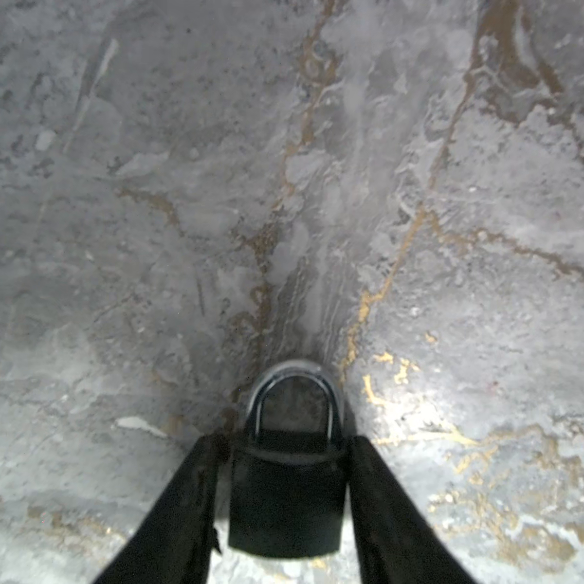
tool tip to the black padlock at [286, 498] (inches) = 0.4
